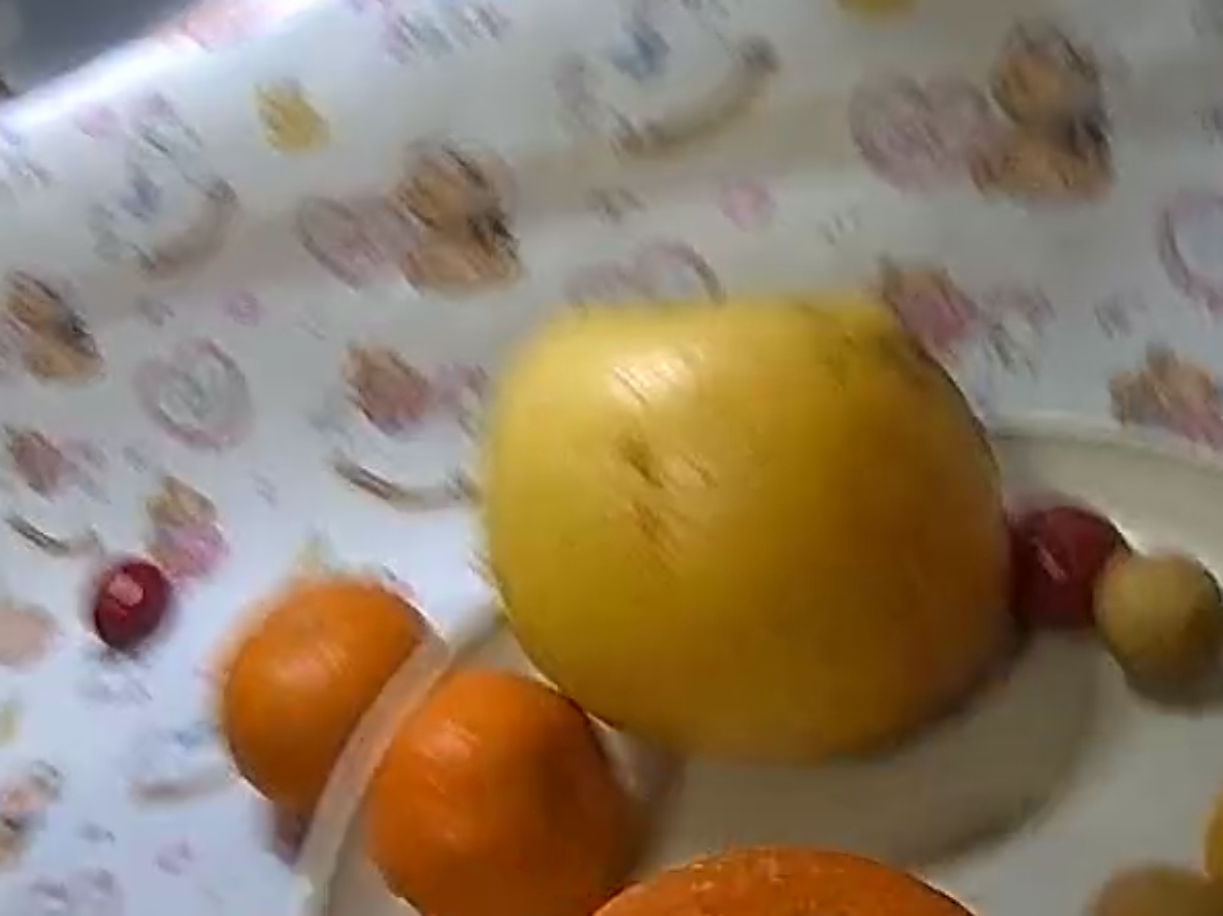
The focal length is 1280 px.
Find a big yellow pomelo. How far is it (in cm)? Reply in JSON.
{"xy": [751, 527], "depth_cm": 18.4}
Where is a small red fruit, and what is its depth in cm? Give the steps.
Pixel: (1062, 568)
Endpoints: (1068, 502), (1068, 633)
Apparent size = 633 − 502 = 131 px
Real size ≈ 2.5 cm
Distance from the camera = focal length × real size ÷ apparent size = 1280 × 2.5 ÷ 131 = 24.4 cm
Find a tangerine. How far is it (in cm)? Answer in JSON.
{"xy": [502, 800], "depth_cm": 19.5}
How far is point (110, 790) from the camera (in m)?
0.283
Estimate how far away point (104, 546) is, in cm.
34.5
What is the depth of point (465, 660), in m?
0.246
